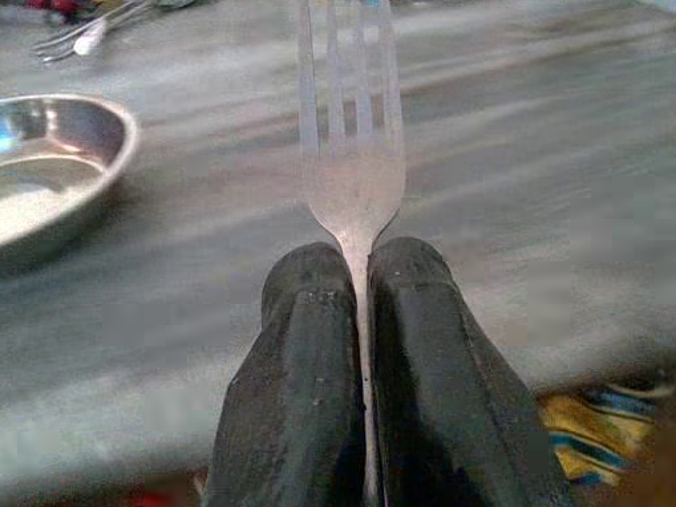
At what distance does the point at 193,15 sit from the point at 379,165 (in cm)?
40.3

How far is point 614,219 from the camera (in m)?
0.202

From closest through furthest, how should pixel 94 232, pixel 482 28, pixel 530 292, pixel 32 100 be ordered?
pixel 530 292
pixel 94 232
pixel 32 100
pixel 482 28

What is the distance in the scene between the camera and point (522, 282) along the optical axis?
18.0cm

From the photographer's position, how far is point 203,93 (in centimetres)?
32.0

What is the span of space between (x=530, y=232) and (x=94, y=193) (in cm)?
16.7

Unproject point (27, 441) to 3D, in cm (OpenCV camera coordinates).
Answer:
(-8.7, 5.3, 14.8)

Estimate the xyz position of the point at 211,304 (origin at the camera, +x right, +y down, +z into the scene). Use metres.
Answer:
(-0.043, 0.017, 0.182)

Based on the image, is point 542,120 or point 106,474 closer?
point 106,474

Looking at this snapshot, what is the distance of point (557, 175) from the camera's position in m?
0.226

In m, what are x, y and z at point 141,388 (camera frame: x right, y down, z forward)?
(-0.058, 0.040, 0.158)

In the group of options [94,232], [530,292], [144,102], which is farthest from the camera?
[144,102]

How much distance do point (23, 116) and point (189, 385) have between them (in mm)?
185

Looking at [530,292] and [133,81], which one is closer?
[530,292]

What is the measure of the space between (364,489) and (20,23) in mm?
549

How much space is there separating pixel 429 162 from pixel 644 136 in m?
0.099

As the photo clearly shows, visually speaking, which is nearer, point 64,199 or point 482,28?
point 64,199

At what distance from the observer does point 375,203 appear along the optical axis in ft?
0.370

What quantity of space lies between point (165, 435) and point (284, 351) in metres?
0.101

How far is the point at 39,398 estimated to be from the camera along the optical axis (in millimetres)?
157

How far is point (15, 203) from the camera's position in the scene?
22.9 cm

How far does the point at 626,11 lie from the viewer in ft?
1.264

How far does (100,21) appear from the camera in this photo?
0.419 metres
